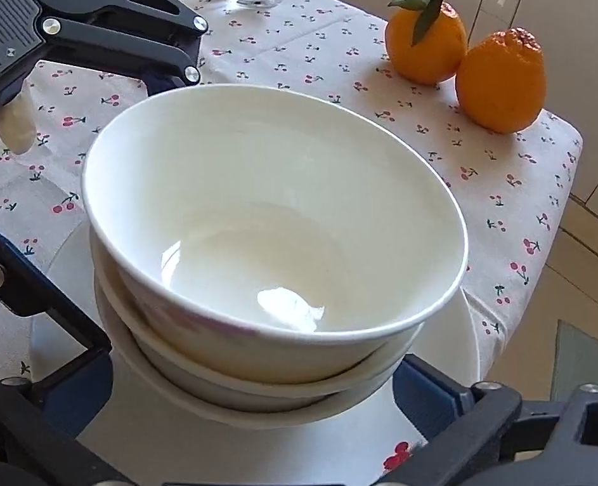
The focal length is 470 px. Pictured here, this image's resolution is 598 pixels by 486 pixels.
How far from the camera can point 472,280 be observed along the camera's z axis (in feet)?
0.895

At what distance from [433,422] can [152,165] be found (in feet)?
0.342

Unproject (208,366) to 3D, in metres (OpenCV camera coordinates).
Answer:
(-0.018, 0.026, 0.095)

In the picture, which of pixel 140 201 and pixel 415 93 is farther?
pixel 415 93

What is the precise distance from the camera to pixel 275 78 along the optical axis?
0.377 meters

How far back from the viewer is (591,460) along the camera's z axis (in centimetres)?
5.7

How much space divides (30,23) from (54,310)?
0.337ft

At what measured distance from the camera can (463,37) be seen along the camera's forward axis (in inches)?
14.85

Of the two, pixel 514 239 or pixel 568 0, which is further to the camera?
pixel 568 0

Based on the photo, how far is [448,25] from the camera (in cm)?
36.3

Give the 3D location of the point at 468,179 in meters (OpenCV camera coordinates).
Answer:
(0.128, -0.047, 0.337)

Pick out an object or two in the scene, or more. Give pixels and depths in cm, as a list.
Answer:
- oranges (454,58): 37.9 cm

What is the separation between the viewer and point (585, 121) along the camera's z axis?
964 millimetres

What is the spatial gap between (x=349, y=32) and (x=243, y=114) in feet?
1.192

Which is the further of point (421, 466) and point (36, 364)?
point (36, 364)

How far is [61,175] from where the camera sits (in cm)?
27.1

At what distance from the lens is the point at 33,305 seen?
0.441 feet

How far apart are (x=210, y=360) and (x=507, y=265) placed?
24.6 cm
